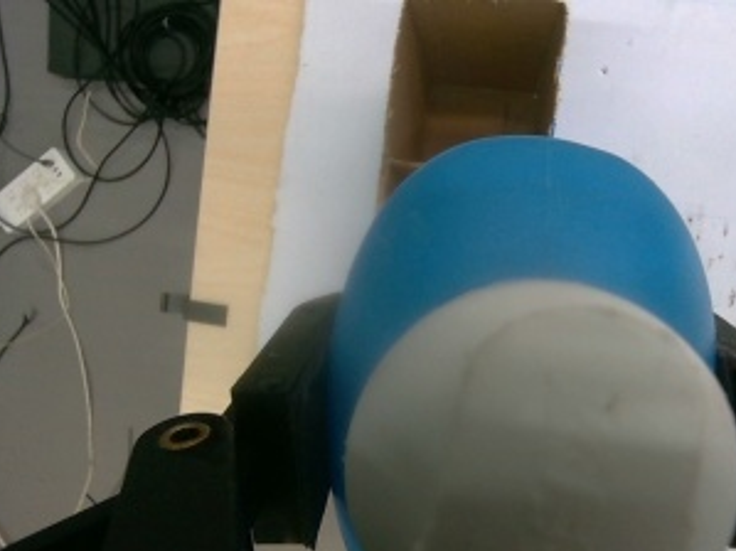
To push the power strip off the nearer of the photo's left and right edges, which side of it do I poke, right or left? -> right
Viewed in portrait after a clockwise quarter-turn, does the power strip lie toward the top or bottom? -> top
